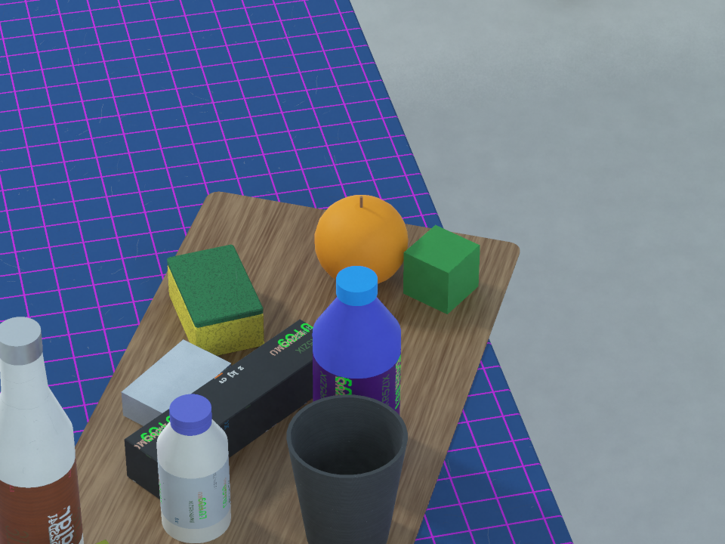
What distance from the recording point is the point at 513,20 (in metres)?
4.101

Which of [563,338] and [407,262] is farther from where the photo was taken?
[563,338]

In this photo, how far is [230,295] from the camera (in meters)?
2.052

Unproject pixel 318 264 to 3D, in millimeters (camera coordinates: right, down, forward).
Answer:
(-37, -7, 2145)

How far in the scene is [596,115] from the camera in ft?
12.817

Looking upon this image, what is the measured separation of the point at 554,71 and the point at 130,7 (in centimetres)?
163.9

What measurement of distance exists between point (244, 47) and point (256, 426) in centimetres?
52.7

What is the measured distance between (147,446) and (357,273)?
0.206m

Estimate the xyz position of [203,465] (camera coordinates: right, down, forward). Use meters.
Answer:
(-0.114, 0.138, 1.849)

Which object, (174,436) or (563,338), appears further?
(563,338)

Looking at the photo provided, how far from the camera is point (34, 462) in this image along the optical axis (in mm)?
1764

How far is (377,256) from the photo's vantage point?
6.824ft

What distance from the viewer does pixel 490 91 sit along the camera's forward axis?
12.973 feet

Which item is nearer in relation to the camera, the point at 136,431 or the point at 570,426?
the point at 136,431

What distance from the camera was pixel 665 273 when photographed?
142.51 inches

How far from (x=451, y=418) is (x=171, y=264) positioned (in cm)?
26.6

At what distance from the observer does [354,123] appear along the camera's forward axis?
229.9 centimetres
